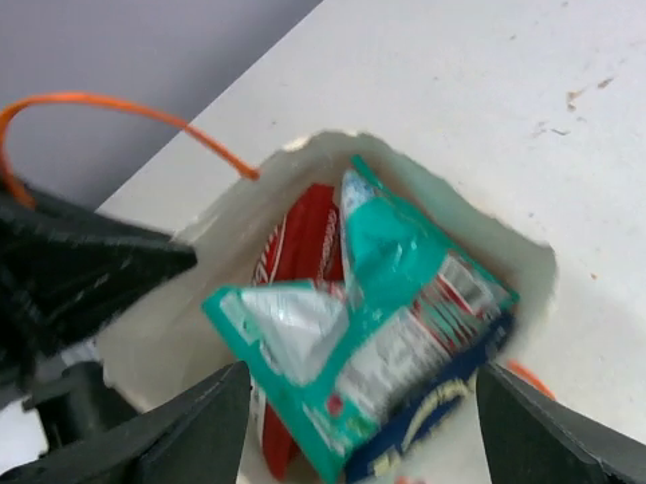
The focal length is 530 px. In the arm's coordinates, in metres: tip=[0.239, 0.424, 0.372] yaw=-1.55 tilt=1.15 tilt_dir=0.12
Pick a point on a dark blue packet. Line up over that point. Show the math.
Dark blue packet: pixel (426, 408)
Spot straight below the gripper: (423, 414)
Offset right in the picture ~ 0.002 m
Offset up in the picture ~ 0.003 m
Picture right, in the arm's axes = (cos(yaw), sin(yaw)) = (cos(-1.55), sin(-1.55)) = (0.021, -1.000)
Picture up, in the arm's axes = (-sin(yaw), cos(yaw)) = (1.000, 0.021)
Move = offset right * picture right + offset up * picture up = 0.002 * (0.021, -1.000) + 0.003 * (1.000, 0.021) = (0.003, -0.002) m
New position = tip + move = (0.239, 0.424) + (0.003, -0.002) = (0.242, 0.422) m
Length of the move = sqrt(0.003**2 + (-0.002)**2) = 0.004 m
Already lined up (within 0.02 m)? 0.004 < 0.02, so yes
